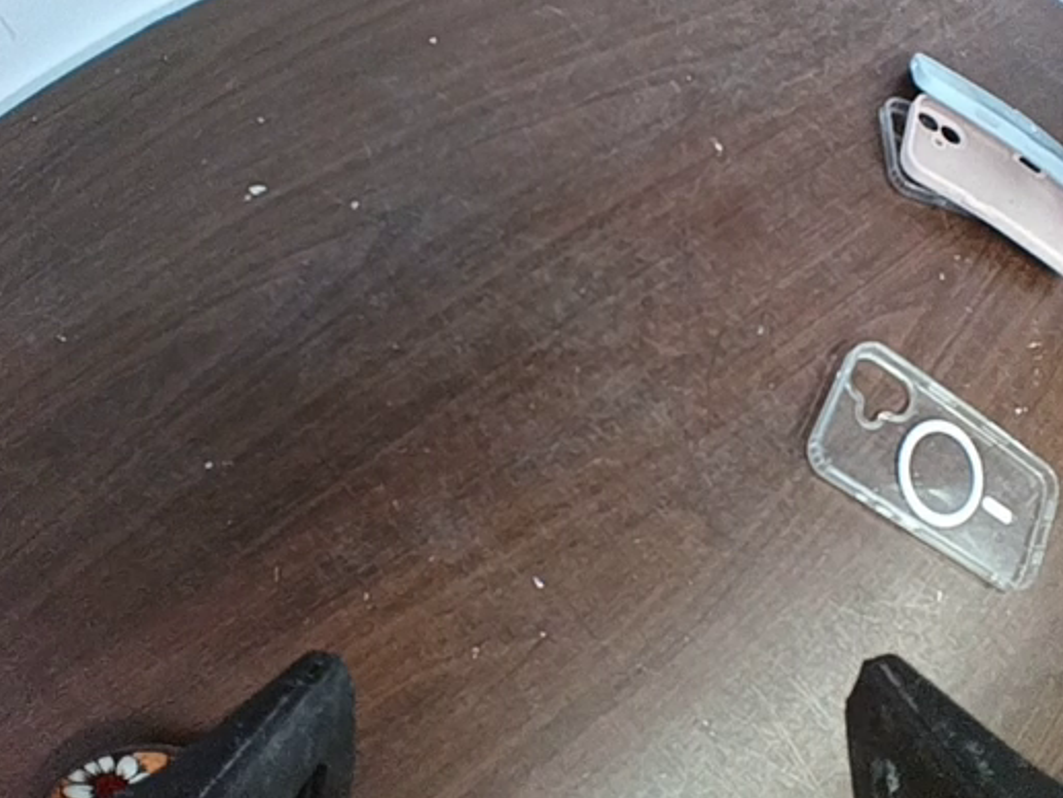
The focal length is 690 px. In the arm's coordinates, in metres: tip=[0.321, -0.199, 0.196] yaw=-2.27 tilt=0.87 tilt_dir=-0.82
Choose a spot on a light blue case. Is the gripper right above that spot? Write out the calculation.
Light blue case: at (944, 85)
Where the gripper would land: (535, 662)
Error right in the image ≈ 0.243 m
Error up in the image ≈ 0.325 m
Image right, in the arm's axes = (cos(yaw), sin(yaw)) = (cos(-2.27), sin(-2.27)) = (-0.644, -0.765)
Image up, in the arm's axes = (-sin(yaw), cos(yaw)) = (0.765, -0.644)
Move = error right * image right + error up * image up = 0.243 * (-0.644, -0.765) + 0.325 * (0.765, -0.644) = (0.092, -0.395) m
New position = tip + move = (0.321, -0.199) + (0.092, -0.395) = (0.413, -0.594) m
Distance to move = sqrt(0.092^2 + (-0.395)^2) = 0.406 m
Lined up (within 0.02 m)? 0.406 >= 0.02, so no
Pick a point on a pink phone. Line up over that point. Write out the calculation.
Pink phone: at (955, 157)
Where the gripper would land: (535, 662)
Error right in the image ≈ 0.250 m
Error up in the image ≈ 0.282 m
Image right, in the arm's axes = (cos(yaw), sin(yaw)) = (cos(-2.27), sin(-2.27)) = (-0.644, -0.765)
Image up, in the arm's axes = (-sin(yaw), cos(yaw)) = (0.765, -0.644)
Move = error right * image right + error up * image up = 0.250 * (-0.644, -0.765) + 0.282 * (0.765, -0.644) = (0.055, -0.373) m
New position = tip + move = (0.321, -0.199) + (0.055, -0.373) = (0.376, -0.572) m
Distance to move = sqrt(0.055^2 + (-0.373)^2) = 0.377 m
Already lined up (within 0.02 m)? 0.377 >= 0.02, so no
